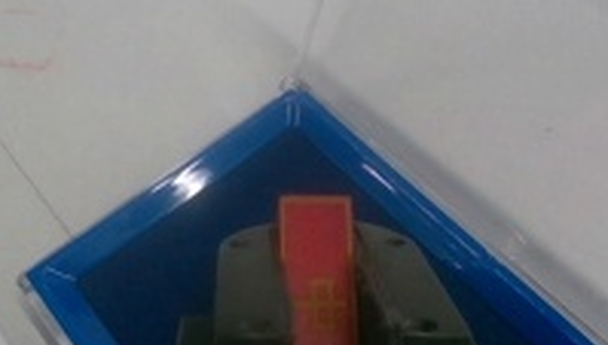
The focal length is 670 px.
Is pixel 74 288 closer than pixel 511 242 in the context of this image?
Yes

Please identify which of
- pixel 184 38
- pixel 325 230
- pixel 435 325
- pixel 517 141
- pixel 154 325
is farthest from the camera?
pixel 184 38

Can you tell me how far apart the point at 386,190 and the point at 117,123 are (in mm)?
83

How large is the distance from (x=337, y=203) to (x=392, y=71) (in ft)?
0.324

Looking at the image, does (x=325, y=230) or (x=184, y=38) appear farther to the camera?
(x=184, y=38)

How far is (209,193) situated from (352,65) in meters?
0.066

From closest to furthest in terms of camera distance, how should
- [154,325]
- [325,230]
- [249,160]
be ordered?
[325,230], [154,325], [249,160]

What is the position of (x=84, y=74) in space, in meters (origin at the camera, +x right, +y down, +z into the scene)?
(-0.067, -0.030, 0.202)

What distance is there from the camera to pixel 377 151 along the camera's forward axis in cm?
16.1

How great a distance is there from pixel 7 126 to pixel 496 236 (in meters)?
0.140

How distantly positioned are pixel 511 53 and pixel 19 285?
15.1 cm

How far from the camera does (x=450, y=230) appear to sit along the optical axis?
14.8 cm

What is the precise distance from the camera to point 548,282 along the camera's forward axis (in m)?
0.161

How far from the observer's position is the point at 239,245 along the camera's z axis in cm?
10.3

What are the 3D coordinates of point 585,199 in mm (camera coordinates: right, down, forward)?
(70, 7, 173)

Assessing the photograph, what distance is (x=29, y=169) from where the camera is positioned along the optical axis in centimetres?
18.3

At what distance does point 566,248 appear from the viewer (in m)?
0.166

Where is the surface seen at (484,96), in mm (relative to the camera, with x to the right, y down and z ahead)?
(50, -21, 193)

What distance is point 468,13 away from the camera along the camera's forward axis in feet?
0.691

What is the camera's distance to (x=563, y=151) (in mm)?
182

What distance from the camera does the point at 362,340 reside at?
88 millimetres

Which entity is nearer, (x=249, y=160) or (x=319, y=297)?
(x=319, y=297)

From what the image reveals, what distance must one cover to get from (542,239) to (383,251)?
0.085 m
